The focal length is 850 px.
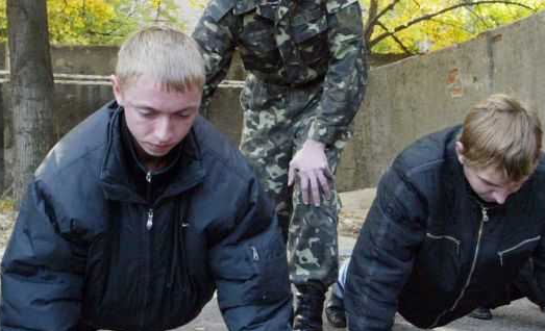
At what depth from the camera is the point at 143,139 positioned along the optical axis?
2549 millimetres

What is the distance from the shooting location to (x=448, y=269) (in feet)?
10.5

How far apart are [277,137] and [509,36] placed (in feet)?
14.5

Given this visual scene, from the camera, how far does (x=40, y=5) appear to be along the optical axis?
7.16 m

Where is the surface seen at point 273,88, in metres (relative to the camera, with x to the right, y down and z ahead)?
(0.00, -0.35, 3.98)

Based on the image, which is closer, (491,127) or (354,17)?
(491,127)

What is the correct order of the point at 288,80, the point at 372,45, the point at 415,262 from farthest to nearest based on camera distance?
the point at 372,45 → the point at 288,80 → the point at 415,262

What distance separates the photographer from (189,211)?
2705mm

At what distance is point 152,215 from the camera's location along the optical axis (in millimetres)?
2675

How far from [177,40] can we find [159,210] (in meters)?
0.54

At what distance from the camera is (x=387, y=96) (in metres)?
10.3

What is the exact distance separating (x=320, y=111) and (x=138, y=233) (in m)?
1.25

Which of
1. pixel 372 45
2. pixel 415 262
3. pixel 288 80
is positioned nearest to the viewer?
pixel 415 262

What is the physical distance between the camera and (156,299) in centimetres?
282

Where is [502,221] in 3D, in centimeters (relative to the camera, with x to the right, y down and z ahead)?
(81, 20, 313)

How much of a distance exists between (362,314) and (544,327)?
1696mm

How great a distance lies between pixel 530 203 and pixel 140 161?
4.60 ft

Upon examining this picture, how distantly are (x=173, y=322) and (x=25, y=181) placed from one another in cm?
448

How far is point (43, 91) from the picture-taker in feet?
23.7

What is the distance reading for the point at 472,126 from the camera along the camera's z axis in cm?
291

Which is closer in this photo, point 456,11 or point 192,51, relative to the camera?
point 192,51

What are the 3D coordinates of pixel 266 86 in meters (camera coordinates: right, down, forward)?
(-0.03, -0.37, 4.00)

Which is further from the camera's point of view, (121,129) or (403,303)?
(403,303)
